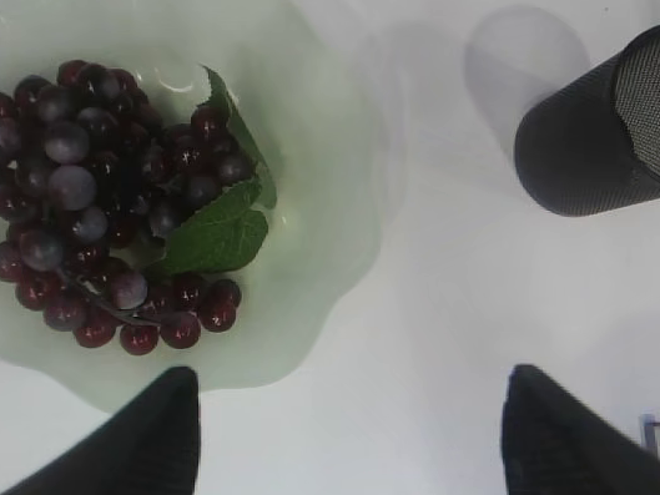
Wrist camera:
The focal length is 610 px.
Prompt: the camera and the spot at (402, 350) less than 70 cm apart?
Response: Yes.

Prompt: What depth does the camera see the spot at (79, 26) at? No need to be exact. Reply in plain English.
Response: It's 31 cm away.

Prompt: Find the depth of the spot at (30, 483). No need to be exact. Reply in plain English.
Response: I'd say 8 cm.

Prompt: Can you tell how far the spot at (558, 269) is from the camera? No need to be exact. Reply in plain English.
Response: It's roughly 39 cm from the lens.

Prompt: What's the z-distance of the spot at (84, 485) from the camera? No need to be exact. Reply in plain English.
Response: Somewhere near 8 cm.

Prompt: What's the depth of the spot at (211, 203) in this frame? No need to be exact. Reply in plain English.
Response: Roughly 28 cm from the viewpoint.

